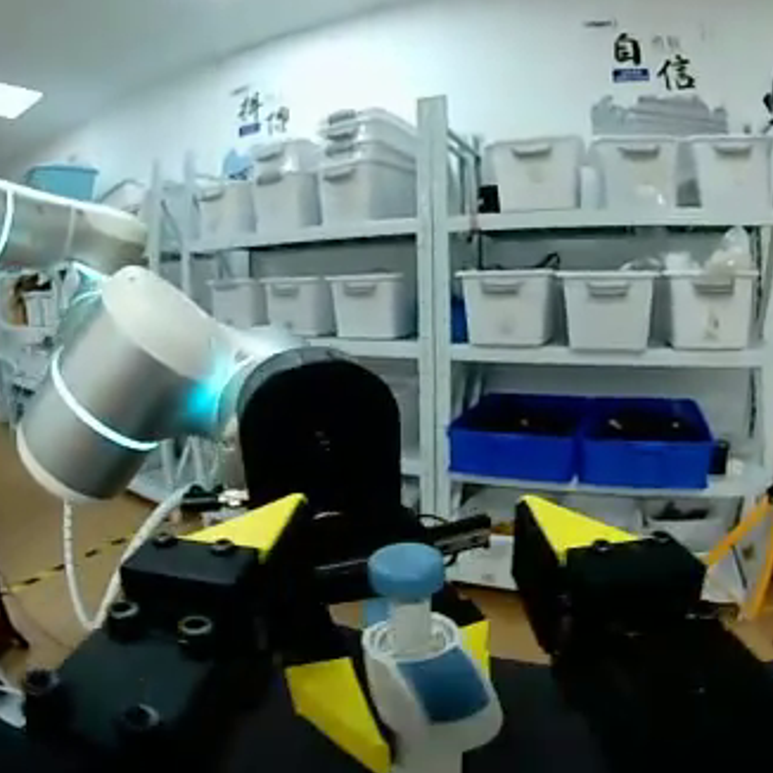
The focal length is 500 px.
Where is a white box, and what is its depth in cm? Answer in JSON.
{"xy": [508, 302], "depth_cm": 149.2}
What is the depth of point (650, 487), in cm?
134.8
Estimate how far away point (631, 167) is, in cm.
139.0
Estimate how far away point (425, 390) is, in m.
1.674
